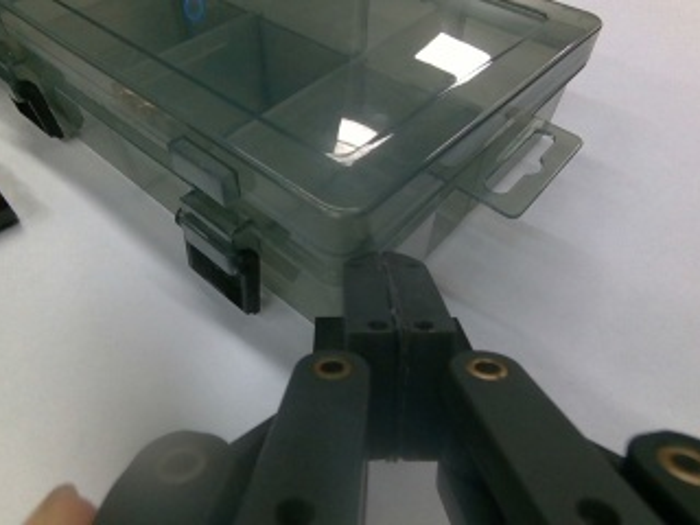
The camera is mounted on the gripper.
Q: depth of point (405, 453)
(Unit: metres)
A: Approximately 0.077 metres.
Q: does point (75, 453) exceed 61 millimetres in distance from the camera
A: Yes.
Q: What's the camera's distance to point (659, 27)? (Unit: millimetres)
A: The depth is 253 millimetres.
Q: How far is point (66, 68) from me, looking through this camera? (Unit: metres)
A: It's about 0.138 metres away.
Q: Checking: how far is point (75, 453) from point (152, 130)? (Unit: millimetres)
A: approx 81 millimetres
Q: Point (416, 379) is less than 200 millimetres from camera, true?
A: Yes.
